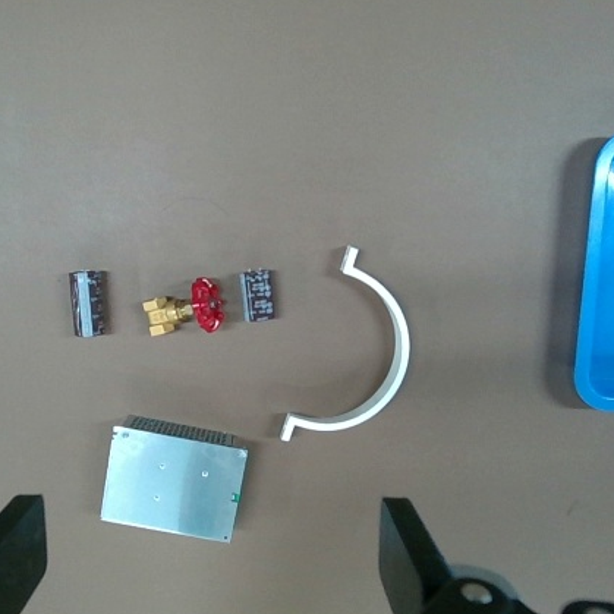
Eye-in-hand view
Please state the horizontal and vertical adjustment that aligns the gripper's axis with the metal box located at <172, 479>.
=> left 6.3 cm, then down 12.9 cm
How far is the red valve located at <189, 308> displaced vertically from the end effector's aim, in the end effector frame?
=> up 3.5 cm
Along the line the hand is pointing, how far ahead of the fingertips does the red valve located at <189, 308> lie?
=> 37.6 cm
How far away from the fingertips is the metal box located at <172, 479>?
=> 39.6 cm
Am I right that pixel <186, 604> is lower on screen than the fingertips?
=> yes
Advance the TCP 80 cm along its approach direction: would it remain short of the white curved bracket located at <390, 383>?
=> no
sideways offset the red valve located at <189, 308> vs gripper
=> left 4.5 cm
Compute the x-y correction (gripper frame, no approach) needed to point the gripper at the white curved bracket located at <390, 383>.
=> right 14.7 cm, then down 3.8 cm
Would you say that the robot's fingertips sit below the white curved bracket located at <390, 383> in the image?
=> yes
